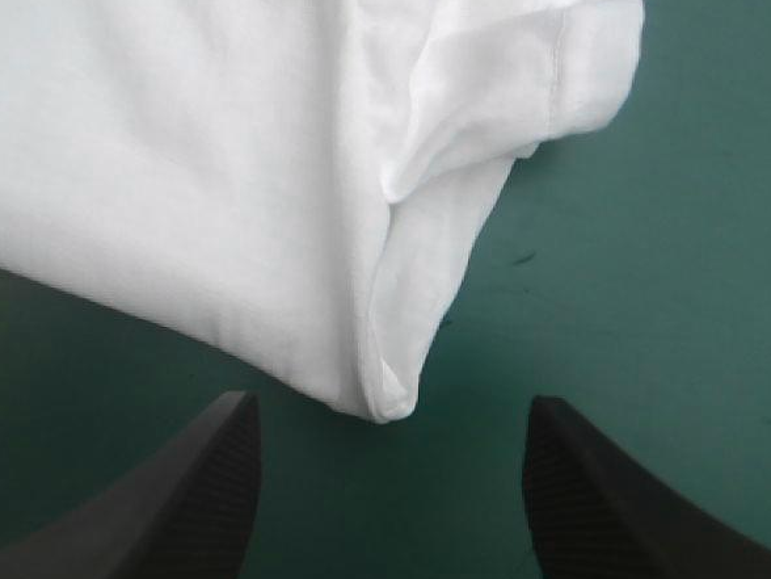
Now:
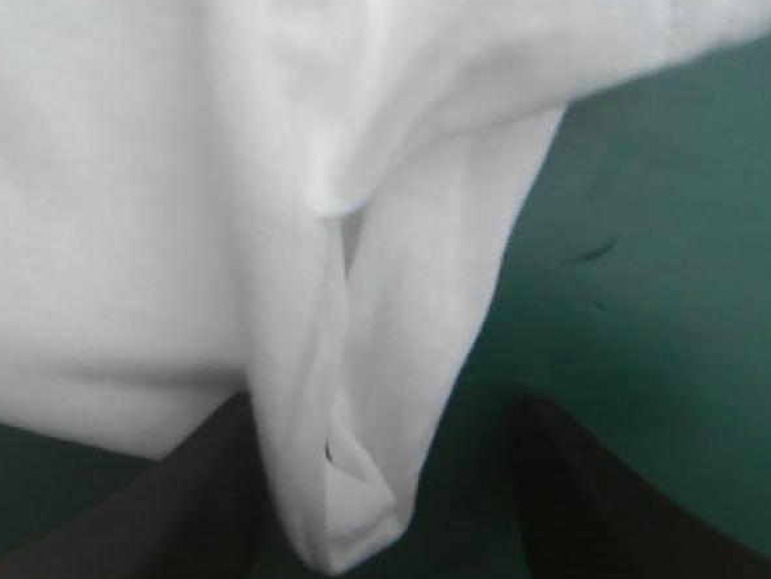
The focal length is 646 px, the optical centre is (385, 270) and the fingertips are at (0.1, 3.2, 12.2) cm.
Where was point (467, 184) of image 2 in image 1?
[454, 205]
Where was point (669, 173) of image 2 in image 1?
[566, 216]
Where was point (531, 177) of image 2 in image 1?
[488, 210]
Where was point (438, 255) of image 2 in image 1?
[436, 247]
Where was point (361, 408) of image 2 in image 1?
[386, 333]
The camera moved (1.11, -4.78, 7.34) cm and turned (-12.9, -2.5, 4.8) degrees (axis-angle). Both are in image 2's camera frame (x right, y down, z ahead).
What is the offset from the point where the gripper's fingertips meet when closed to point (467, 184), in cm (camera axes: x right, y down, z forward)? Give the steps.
In image 1: (454, 205)
Lens distortion: small
Corrected for the turn = (454, 205) rotated by (12.9, 2.5, -4.8) degrees = (475, 44)
Disparity in y = 44 - 184 = -140 px
Pixels from centre = 44 - 270 = -226 px
Depth = (focal length * move down - pixels from centre * move ahead) / disparity = (646 * (-4.78) - (-226) * 7.34) / (-140) = (-3087.88 - (-1658.84)) / (-140) = -1429.04 / (-140) = 10.2 cm
Right of the camera = (x - centre x) * depth / focal length = (467 - 385) * 10.2 / 646 = 1.3 cm
Down from the camera = (y - centre y) * depth / focal length = (184 - 270) * 10.2 / 646 = -1.4 cm
From the fingertips = (right, down, depth) - fingertips = (1.3, -1.4, 10.2) - (0.1, 3.2, 12.2) = (1.2, -4.6, -2.0) cm
Would closing now pinch that exact spot? no
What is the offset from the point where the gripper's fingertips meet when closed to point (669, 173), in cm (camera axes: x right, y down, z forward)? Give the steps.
In image 1: (566, 216)
Lens distortion: small
Corrected for the turn = (566, 216) rotated by (12.9, 2.5, -4.8) degrees = (595, 45)
Disparity in y = 45 - 173 = -128 px
Pixels from centre = 45 - 270 = -225 px
Depth = (focal length * move down - pixels from centre * move ahead) / disparity = (646 * (-4.78) - (-225) * 7.34) / (-128) = (-3087.88 - (-1651.5)) / (-128) = -1436.38 / (-128) = 11.2 cm
Right of the camera = (x - centre x) * depth / focal length = (669 - 385) * 11.2 / 646 = 4.9 cm
Down from the camera = (y - centre y) * depth / focal length = (173 - 270) * 11.2 / 646 = -1.7 cm
From the fingertips = (right, down, depth) - fingertips = (4.9, -1.7, 11.2) - (0.1, 3.2, 12.2) = (4.8, -4.9, -1.0) cm
Would closing now pinch that exact spot? no
